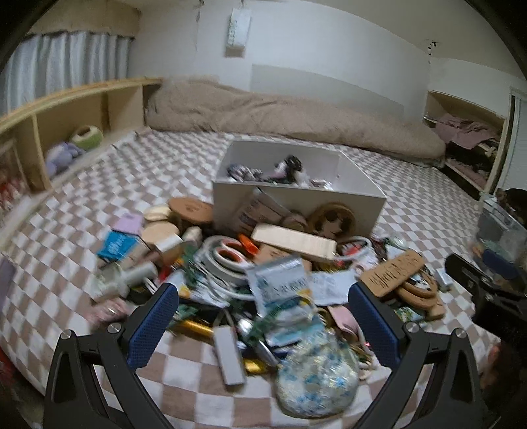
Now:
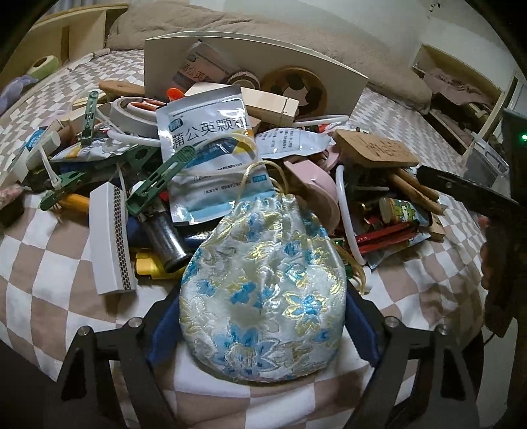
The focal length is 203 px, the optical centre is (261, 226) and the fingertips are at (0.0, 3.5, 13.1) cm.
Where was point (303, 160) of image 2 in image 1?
[339, 306]
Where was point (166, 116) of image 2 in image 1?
[255, 276]
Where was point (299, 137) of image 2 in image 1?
[337, 286]
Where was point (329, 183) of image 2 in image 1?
[353, 323]
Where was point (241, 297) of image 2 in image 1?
[310, 380]
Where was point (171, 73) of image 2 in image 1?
[237, 212]
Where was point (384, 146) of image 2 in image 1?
[395, 267]
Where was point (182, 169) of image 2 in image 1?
[271, 316]
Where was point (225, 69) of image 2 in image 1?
[281, 213]
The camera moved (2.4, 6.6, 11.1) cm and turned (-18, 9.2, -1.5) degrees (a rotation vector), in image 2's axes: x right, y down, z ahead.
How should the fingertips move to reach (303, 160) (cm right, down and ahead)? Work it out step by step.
Match in image 1: (339, 306)
Lens distortion: too large to triangulate
Depth ≈ 12.8 cm
Right of the camera ≈ 2.8 cm
Down from the camera ≈ -4.4 cm
From the fingertips = (right, down, depth) - fingertips = (2.8, -4.4, 12.8) - (0.0, 3.5, 13.1) = (2.8, -7.9, -0.3) cm
If I closed now, would that point be between the fingertips? no
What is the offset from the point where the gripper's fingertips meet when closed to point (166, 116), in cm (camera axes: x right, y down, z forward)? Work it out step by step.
Match in image 1: (255, 276)
Lens distortion: too large to triangulate
Depth ≈ 12.3 cm
Right of the camera ≈ -7.0 cm
Down from the camera ≈ -8.1 cm
From the fingertips = (right, down, depth) - fingertips = (-7.0, -8.1, 12.3) - (0.0, 3.5, 13.1) = (-7.0, -11.6, -0.8) cm
If I closed now, would that point be between the fingertips? no
